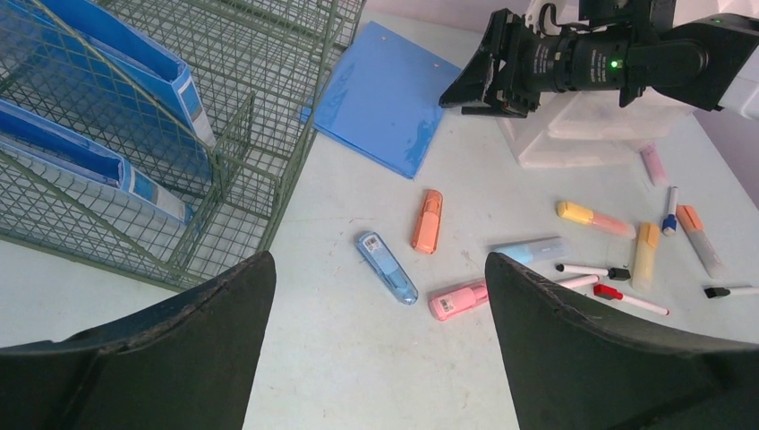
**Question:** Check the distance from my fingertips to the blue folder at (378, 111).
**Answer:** 38.7 centimeters

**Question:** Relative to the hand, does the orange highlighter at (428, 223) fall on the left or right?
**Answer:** right

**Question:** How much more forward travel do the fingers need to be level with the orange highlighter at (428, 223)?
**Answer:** 18.8 centimeters

